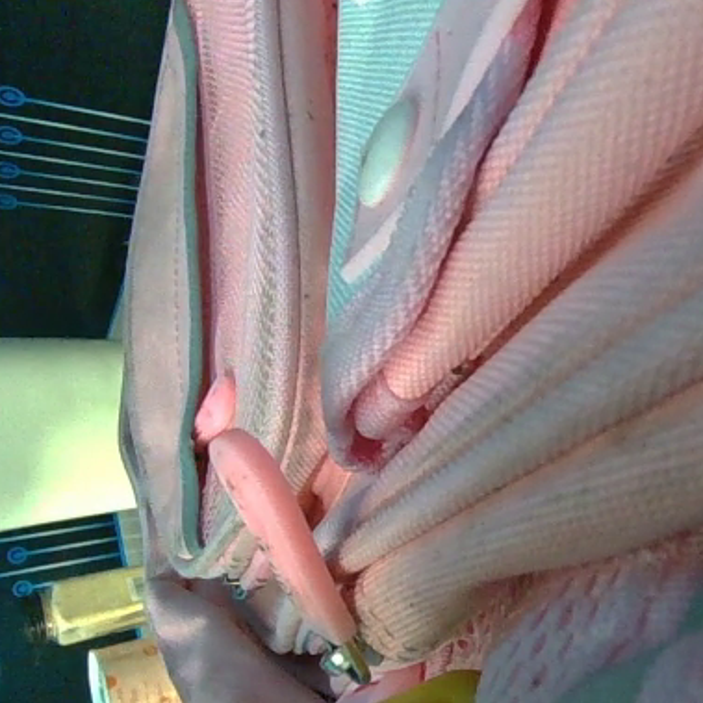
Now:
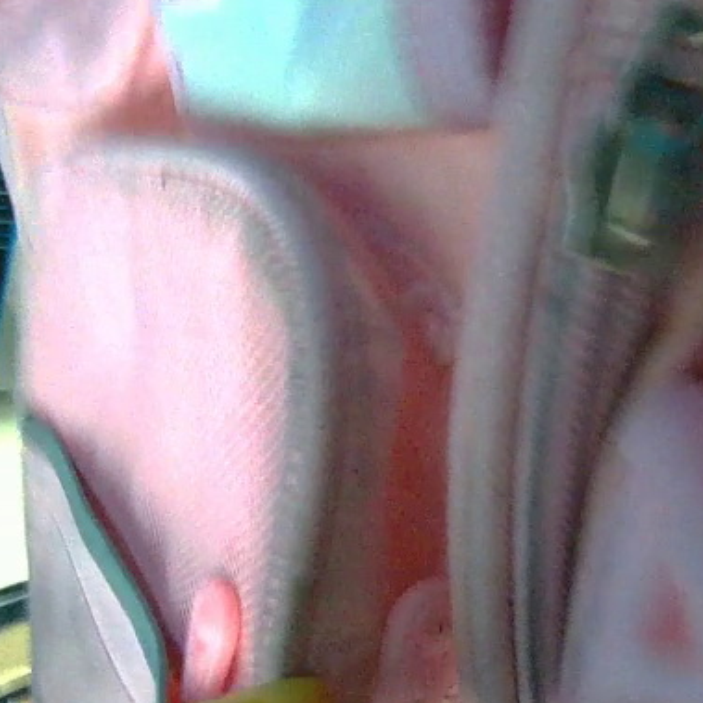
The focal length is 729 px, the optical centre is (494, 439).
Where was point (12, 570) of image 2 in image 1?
[109, 496]
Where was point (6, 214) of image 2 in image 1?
[142, 181]
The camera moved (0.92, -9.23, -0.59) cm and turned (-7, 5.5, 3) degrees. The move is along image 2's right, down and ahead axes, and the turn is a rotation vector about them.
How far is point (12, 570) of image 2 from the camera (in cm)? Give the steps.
Same point in image 1: (109, 496)
Lens distortion: small
Corrected for the turn = (109, 496) rotated by (7, -5.5, -3) degrees = (18, 431)
Shift in y = 431 - 570 = -139 px
Pixels from centre = 431 - 439 = -8 px
Depth = (focal length × move down - pixels from centre × move ahead) / shift = (729 × (-9.23) - (-8) × (-0.59)) / (-139) = (-6728.67 - 4.72) / (-139) = -6733.39 / (-139) = 48.4 cm
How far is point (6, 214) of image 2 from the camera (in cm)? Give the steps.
Same point in image 1: (142, 181)
Lens distortion: too large to triangulate
Depth ≈ 52.0 cm
